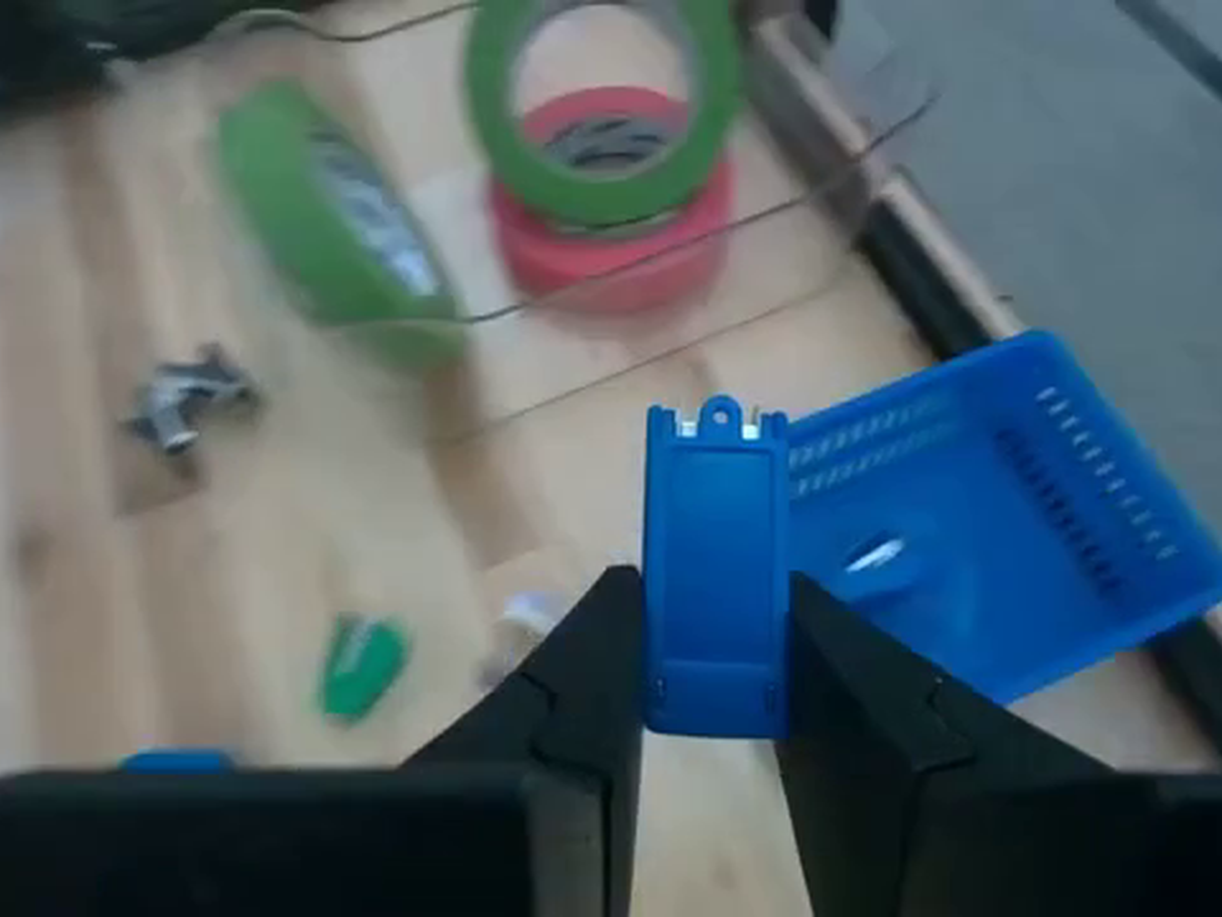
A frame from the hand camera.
<question>Test: the small blue plastic stapler at (716, 574) width greater than 32 millimetres? (Y/N)</question>
<answer>N</answer>
<question>depth from camera for the upright green tape roll at (334, 205)
Use millimetres.</question>
<answer>about 282 millimetres</answer>
<question>From the image, estimate how long the small blue plastic stapler at (716, 574) really is. Use millimetres.</question>
<answer>about 42 millimetres</answer>
<question>Tell me the distance between the small blue plastic stapler at (716, 574) and the upright green tape roll at (334, 205). Use millimetres.</question>
<answer>about 240 millimetres</answer>
<question>Which of these is closer to the viewer: the small blue plastic stapler at (716, 574) or the blue perforated plastic basket at (1034, 513)?</question>
<answer>the small blue plastic stapler</answer>
